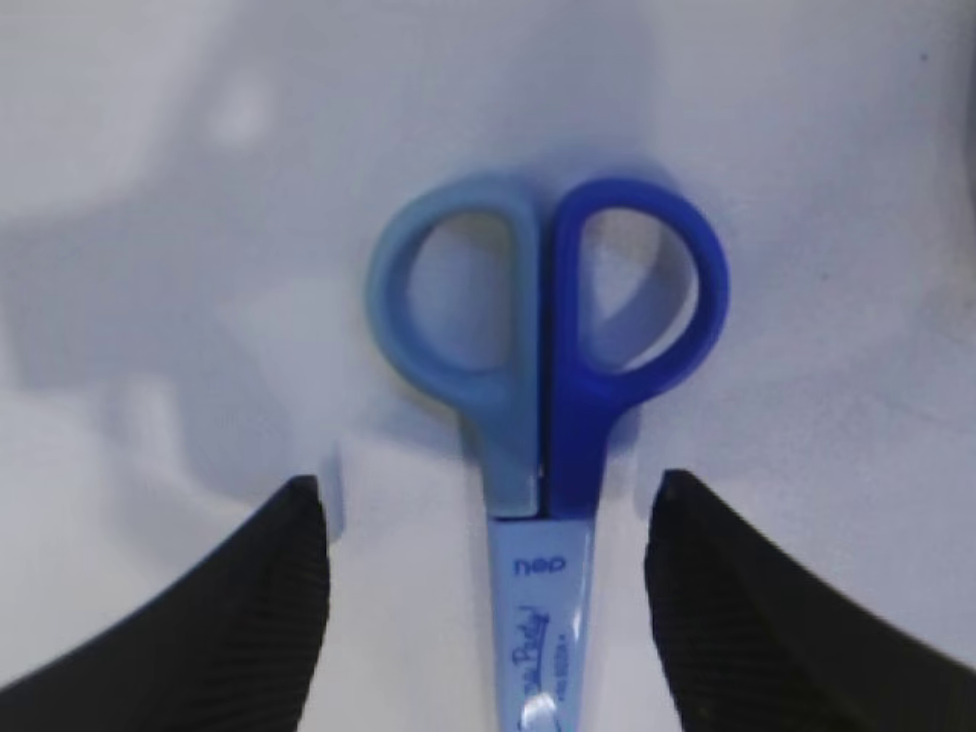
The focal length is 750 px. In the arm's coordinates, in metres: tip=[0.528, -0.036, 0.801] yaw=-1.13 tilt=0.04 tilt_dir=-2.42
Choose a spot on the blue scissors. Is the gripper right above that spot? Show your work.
Blue scissors: pixel (540, 412)
Where the gripper would land: (483, 491)
Gap right in the image ≈ 0.010 m
Gap up in the image ≈ 0.013 m
Image right, in the arm's axes = (cos(yaw), sin(yaw)) = (cos(-1.13), sin(-1.13)) = (0.427, -0.904)
Image up, in the arm's axes = (-sin(yaw), cos(yaw)) = (0.904, 0.427)
Move = gap right * image right + gap up * image up = 0.010 * (0.427, -0.904) + 0.013 * (0.904, 0.427) = (0.016, -0.003) m
New position = tip + move = (0.528, -0.036) + (0.016, -0.003) = (0.544, -0.039) m
Length of the move = sqrt(0.016^2 + (-0.003)^2) = 0.016 m
Lined up (within 0.02 m)? 0.016 < 0.02, so yes
